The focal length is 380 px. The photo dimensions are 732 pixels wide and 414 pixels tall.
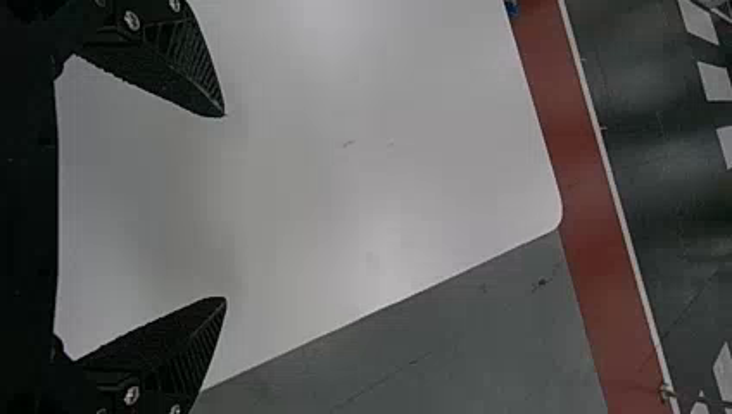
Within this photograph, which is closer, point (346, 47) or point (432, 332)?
point (346, 47)

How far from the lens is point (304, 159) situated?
0.943ft

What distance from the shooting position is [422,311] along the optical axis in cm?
140.7

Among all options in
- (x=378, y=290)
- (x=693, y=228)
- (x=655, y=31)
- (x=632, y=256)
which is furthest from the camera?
(x=655, y=31)

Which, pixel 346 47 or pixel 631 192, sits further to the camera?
pixel 631 192

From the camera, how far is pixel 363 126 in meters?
0.33

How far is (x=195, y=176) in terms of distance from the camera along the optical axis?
23.8cm

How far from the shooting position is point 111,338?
0.646ft

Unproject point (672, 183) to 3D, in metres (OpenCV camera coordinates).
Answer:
(2.729, -0.197, 3.368)

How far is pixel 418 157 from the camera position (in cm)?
36.2

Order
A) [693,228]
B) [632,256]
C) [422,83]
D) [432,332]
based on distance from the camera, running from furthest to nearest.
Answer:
[693,228] > [632,256] > [432,332] > [422,83]

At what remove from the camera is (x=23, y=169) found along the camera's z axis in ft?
0.32

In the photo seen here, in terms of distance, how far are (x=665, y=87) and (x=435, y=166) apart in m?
4.70

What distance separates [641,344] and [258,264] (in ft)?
9.52

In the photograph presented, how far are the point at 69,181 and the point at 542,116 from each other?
93.20 inches

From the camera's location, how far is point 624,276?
2.41 metres

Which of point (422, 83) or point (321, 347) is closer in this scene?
point (422, 83)

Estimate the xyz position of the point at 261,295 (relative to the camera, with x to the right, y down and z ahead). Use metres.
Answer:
(-0.073, 0.060, 0.249)

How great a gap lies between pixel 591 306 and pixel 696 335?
1631 millimetres

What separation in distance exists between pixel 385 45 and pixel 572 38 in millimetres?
2874

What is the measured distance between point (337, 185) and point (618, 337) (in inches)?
101.19

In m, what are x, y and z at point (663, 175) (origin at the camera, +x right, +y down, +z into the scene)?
(2.570, -0.267, 3.265)

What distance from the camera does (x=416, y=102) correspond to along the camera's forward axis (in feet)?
1.23
